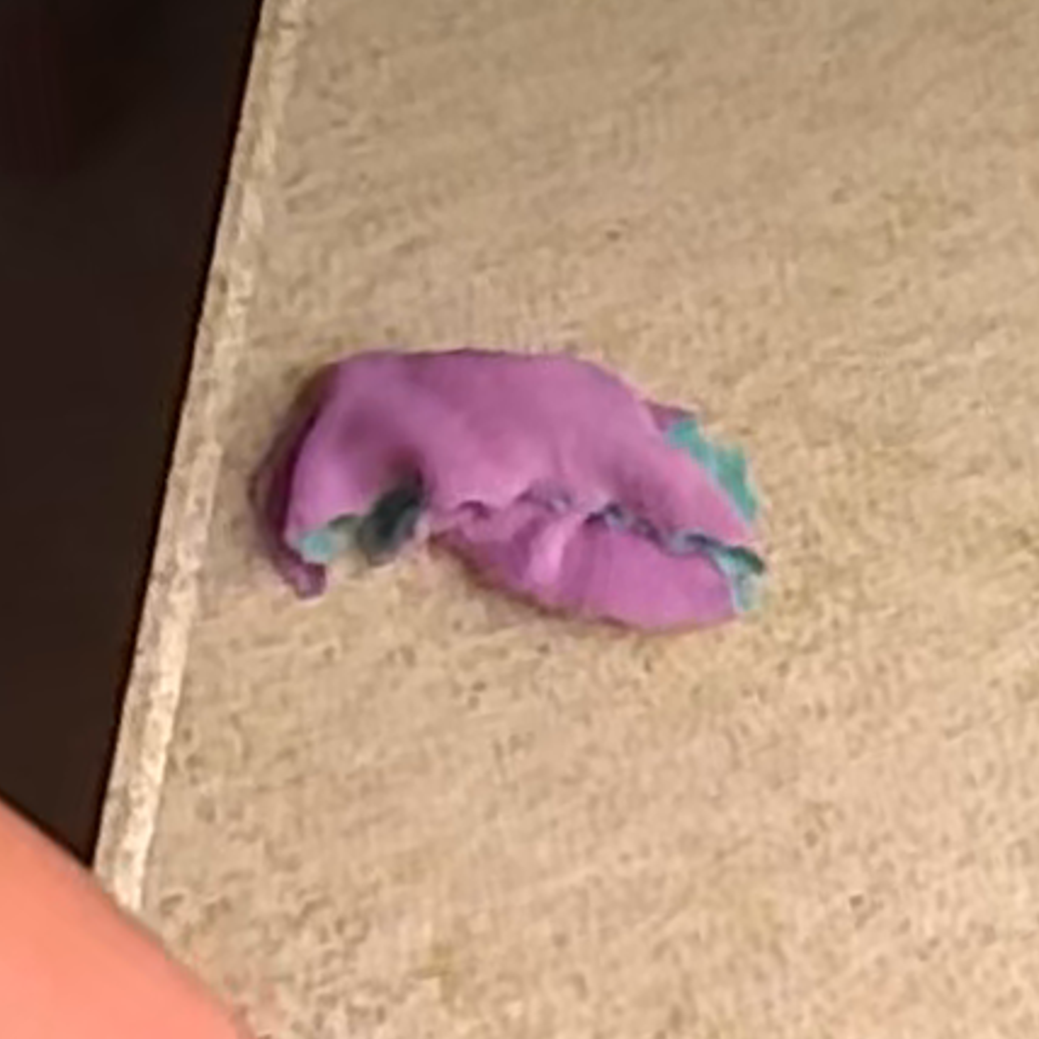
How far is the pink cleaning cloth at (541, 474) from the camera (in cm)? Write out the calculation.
Edges: (265, 461), (759, 524)
Real size ~ 15.8 cm
Size in the image = sqrt((759 - 265)**2 + (524 - 461)**2) = 498 px
Focal length ~ 1870 px
Distance from the camera = focal length * real size / size in the image = 1870 * 15.8 / 498 = 59.3 cm
